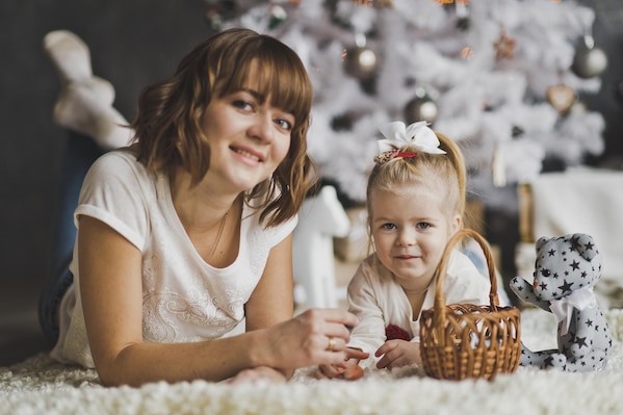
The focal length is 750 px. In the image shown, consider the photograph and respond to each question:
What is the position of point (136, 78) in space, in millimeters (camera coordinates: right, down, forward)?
(-821, -606, 3534)

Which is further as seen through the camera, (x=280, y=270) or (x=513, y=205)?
(x=513, y=205)

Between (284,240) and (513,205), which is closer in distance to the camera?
(284,240)

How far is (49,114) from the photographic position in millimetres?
3575

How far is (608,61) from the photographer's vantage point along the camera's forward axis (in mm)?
3190

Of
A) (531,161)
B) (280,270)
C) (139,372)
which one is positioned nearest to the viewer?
(139,372)

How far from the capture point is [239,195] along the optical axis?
53.5 inches

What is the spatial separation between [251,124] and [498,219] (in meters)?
2.25

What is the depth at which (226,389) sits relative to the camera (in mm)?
921

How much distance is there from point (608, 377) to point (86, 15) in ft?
10.2

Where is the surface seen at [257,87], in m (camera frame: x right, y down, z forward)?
(-0.08, -0.18, 1.16)

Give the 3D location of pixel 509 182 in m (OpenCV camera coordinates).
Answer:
(0.75, -0.09, 2.85)

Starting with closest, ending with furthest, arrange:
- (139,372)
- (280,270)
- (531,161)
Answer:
1. (139,372)
2. (280,270)
3. (531,161)

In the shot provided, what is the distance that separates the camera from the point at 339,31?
275cm

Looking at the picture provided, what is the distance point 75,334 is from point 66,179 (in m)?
0.62

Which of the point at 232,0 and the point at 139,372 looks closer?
the point at 139,372

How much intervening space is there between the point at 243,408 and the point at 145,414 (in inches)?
4.9

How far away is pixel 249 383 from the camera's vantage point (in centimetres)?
96

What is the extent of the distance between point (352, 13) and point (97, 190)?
169 centimetres

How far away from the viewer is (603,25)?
10.5ft

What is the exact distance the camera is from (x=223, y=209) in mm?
1272

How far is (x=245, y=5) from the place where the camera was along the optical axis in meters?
2.76

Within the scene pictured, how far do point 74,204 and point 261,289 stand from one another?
0.80m
